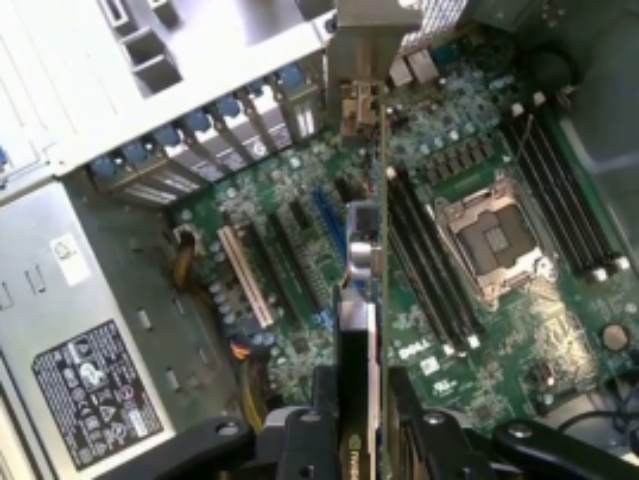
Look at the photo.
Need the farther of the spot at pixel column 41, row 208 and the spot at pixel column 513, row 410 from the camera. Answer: The spot at pixel column 513, row 410.
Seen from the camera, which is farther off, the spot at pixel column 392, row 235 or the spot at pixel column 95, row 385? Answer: The spot at pixel column 392, row 235.
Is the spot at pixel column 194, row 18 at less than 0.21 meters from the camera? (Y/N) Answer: N.
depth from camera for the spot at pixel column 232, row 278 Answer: Around 0.403 meters.
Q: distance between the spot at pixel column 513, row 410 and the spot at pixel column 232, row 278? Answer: Around 0.252 meters.
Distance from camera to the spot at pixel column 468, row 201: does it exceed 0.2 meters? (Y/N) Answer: Y.
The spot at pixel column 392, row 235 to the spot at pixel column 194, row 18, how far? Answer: Around 0.257 meters.
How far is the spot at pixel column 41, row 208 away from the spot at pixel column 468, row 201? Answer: Around 0.303 meters.
